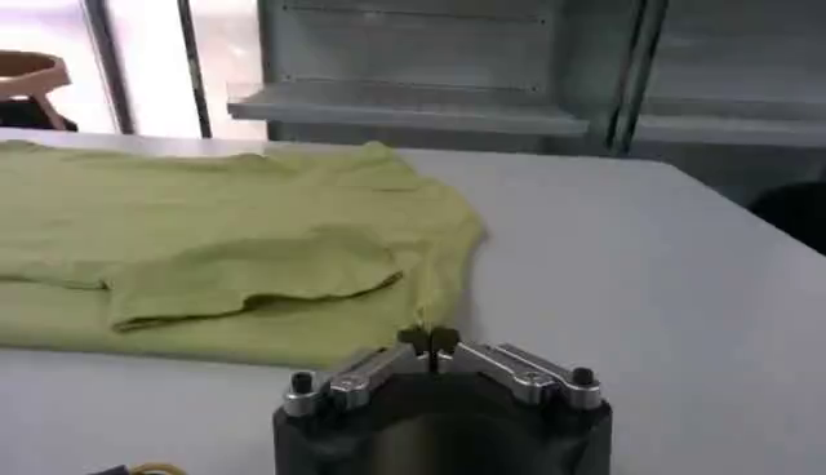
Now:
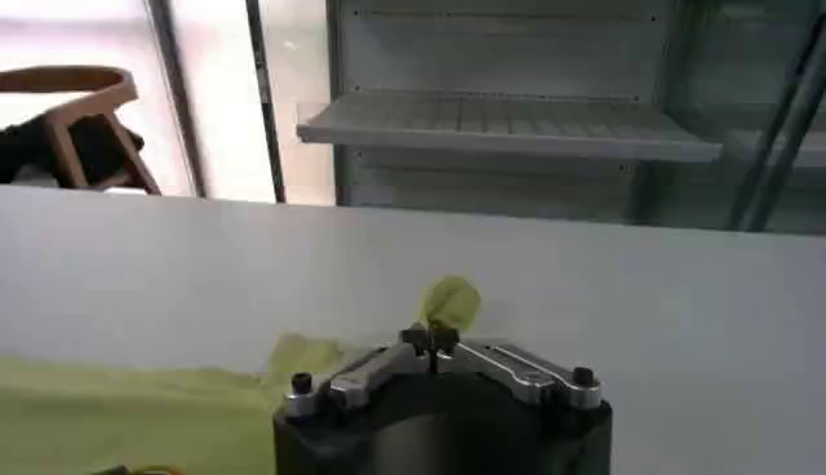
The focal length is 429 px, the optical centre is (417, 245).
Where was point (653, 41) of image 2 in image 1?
[544, 40]
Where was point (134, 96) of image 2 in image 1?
[67, 81]
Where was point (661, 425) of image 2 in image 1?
[425, 227]
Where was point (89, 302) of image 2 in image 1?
[43, 183]
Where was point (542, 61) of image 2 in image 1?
[452, 55]
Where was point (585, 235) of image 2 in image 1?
[430, 156]
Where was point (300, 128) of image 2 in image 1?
[230, 106]
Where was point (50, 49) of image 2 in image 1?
out of view
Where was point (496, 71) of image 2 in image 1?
[413, 63]
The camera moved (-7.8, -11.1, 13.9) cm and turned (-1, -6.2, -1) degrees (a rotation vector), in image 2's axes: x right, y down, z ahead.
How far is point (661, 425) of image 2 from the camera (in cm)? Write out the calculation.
In image 1: (425, 227)
Lens distortion: small
Corrected for the turn = (425, 227) rotated by (1, 6.2, 1) degrees = (472, 220)
Shift in y = 220 - 425 = -205 px
Pixels from centre = 220 - 245 = -25 px
Depth = (focal length × move down - pixels from centre × move ahead) / shift = (429 × (-11.1) - (-25) × 13.9) / (-205) = (-4761.9 - (-347.5)) / (-205) = -4414.4 / (-205) = 21.5 cm
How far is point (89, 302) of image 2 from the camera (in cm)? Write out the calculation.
In image 1: (43, 183)
Lens distortion: small
Corrected for the turn = (43, 183) rotated by (1, 6.2, 1) degrees = (118, 175)
Shift in y = 175 - 302 = -127 px
Pixels from centre = 175 - 245 = -70 px
Depth = (focal length × move down - pixels from centre × move ahead) / shift = (429 × (-11.1) - (-70) × 13.9) / (-127) = (-4761.9 - (-973)) / (-127) = -3788.9 / (-127) = 29.8 cm
